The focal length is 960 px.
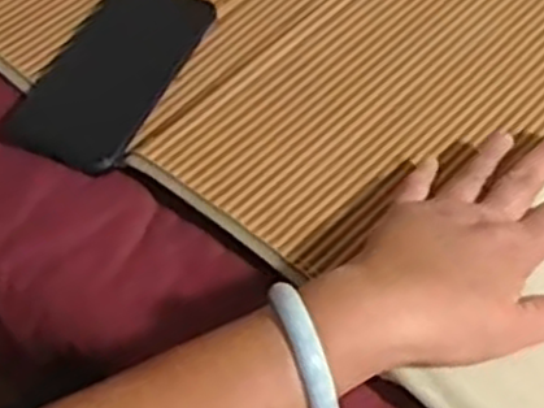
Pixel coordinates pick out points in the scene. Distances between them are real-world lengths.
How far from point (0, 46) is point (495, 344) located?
1.322 ft

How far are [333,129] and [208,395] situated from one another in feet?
0.786

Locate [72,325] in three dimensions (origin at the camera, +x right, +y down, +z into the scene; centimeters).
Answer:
(-11.6, 7.0, 56.2)

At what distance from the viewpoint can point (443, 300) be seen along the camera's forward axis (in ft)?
1.507

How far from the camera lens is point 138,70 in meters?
0.653

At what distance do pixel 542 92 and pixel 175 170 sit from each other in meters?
0.251

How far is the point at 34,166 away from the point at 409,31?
27.6 centimetres

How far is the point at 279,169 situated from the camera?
0.610m

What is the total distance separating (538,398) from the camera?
0.487m

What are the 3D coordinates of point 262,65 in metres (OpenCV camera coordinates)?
(-0.006, -0.096, 0.659)

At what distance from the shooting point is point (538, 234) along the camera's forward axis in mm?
515

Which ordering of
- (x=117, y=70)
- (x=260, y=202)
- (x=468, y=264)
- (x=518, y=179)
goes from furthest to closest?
1. (x=117, y=70)
2. (x=260, y=202)
3. (x=518, y=179)
4. (x=468, y=264)

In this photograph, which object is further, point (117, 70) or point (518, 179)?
point (117, 70)

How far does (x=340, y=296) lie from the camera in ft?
1.530

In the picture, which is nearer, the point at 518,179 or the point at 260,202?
the point at 518,179

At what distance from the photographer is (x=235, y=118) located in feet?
2.085

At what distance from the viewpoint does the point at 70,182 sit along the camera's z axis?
0.613 metres

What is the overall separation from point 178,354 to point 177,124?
0.208m

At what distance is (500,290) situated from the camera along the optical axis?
1.584 ft

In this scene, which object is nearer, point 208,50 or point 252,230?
point 252,230

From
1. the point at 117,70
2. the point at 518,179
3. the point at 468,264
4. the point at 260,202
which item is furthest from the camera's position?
the point at 117,70

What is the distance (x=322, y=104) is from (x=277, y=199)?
0.280 ft

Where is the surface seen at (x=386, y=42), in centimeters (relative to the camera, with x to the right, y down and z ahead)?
(8.1, -11.5, 67.2)
